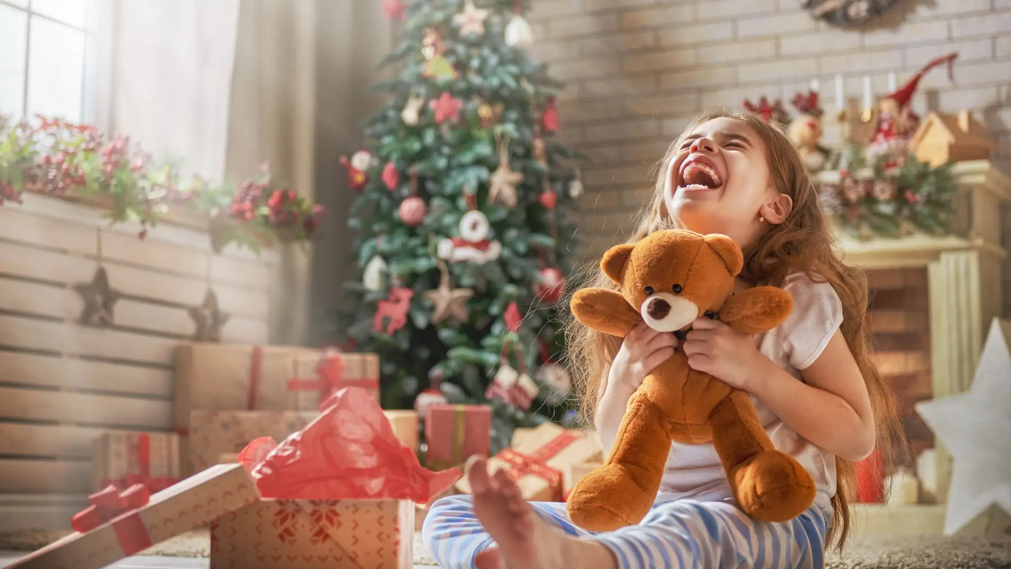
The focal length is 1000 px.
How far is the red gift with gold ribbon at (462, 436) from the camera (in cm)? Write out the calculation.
Endpoints: (424, 436), (490, 436)
Real size ≈ 18.0 cm
Size in pixels = 490 - 424 = 66 px
Distance from the camera = focal length · real size / size in pixels = 1000 · 18.0 / 66 = 272.7 cm
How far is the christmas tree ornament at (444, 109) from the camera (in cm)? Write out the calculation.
Endpoints: (443, 91), (443, 122)
Real size ≈ 10.6 cm
Size in pixels = 122 - 91 = 31 px
Distance from the camera = focal length · real size / size in pixels = 1000 · 10.6 / 31 = 341.9 cm
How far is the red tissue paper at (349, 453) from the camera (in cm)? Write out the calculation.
Endpoints: (239, 462), (458, 468)
Real size ≈ 31.0 cm
Size in pixels = √((458 - 239)² + (468 - 462)²) = 219 px
Distance from the camera = focal length · real size / size in pixels = 1000 · 31.0 / 219 = 141.6 cm
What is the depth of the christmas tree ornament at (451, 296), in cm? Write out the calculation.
Endpoints: (440, 259), (440, 323)
Real size ≈ 21.4 cm
Size in pixels = 323 - 259 = 64 px
Distance from the camera = focal length · real size / size in pixels = 1000 · 21.4 / 64 = 334.4 cm
